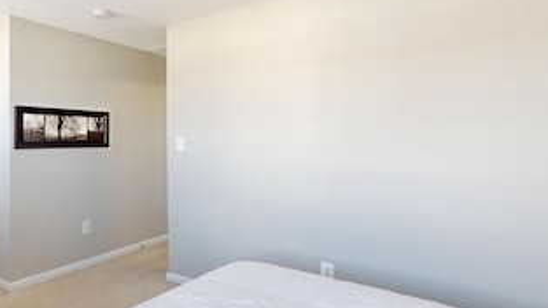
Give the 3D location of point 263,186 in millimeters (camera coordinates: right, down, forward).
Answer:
(-118, 240, 3015)

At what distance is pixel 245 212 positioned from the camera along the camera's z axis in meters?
3.10

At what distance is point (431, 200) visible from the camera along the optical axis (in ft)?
8.05

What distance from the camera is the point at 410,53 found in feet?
8.11

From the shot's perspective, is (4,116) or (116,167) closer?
(4,116)

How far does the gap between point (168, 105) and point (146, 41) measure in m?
0.98

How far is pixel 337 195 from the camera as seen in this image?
2727 millimetres

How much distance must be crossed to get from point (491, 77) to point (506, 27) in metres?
0.27

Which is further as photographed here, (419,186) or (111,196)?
(111,196)

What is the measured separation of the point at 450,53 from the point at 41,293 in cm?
347

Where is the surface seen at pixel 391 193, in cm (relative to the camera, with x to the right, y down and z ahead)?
(68, 23, 256)

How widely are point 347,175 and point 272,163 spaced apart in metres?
0.57

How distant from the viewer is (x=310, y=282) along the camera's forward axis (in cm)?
195

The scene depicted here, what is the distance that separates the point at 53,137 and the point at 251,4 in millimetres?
2165

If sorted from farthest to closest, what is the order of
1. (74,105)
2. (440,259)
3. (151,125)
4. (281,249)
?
1. (151,125)
2. (74,105)
3. (281,249)
4. (440,259)

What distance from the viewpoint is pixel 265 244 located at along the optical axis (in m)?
3.02

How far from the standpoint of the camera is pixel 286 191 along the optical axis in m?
2.92

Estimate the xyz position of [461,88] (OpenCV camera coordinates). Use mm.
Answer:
(995, -373, 2355)

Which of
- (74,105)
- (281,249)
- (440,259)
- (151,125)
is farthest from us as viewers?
(151,125)

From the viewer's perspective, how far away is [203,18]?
10.5 feet

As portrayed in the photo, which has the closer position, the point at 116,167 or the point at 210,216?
the point at 210,216

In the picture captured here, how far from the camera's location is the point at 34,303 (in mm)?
2830

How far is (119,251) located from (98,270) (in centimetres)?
47
